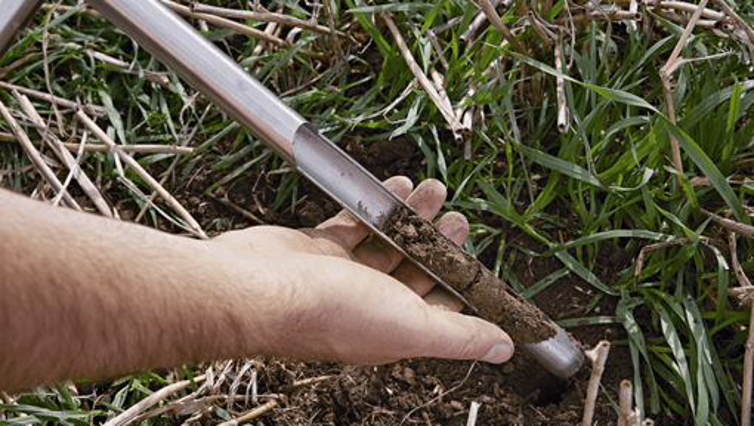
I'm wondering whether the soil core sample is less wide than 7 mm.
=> No
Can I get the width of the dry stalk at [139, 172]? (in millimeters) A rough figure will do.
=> 4
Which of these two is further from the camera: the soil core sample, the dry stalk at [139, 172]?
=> dry stalk
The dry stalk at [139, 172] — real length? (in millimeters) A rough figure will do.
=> 101
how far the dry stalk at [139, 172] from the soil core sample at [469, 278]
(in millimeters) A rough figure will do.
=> 187
